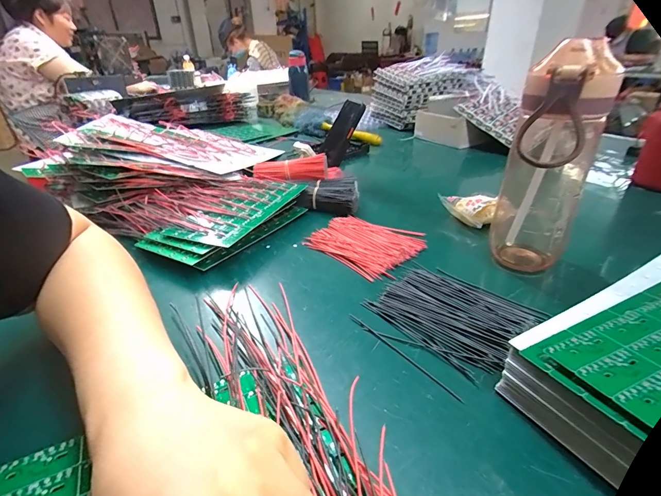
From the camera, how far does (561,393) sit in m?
0.21

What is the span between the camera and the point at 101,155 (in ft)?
1.61

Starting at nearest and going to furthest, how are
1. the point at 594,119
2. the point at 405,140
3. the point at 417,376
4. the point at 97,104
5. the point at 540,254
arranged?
1. the point at 417,376
2. the point at 594,119
3. the point at 540,254
4. the point at 405,140
5. the point at 97,104

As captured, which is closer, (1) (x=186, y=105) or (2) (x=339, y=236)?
(2) (x=339, y=236)

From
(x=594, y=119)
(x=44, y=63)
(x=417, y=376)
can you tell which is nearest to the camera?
(x=417, y=376)

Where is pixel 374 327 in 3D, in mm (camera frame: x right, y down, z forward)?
(39, 70, 309)

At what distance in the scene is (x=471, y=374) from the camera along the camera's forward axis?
26.2cm

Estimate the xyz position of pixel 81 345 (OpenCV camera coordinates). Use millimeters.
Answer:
(-142, 56, 199)

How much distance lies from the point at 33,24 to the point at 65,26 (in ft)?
0.39

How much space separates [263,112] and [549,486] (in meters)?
1.27

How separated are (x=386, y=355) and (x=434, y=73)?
95.5 cm

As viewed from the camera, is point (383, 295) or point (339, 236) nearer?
point (383, 295)

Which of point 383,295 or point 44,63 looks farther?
point 44,63

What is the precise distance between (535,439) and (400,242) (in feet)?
0.81

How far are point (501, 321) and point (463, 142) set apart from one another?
640mm

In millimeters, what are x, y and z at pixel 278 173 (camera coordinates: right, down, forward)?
(-82, -118, 556)

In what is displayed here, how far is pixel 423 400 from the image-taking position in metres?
0.24

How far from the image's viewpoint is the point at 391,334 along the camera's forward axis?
30.2cm

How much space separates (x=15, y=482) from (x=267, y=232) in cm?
32.5

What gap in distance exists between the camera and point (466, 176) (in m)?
0.84

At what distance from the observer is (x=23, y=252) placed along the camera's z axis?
22.3 cm

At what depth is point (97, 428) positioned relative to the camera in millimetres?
159

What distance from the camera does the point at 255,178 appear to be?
0.55m
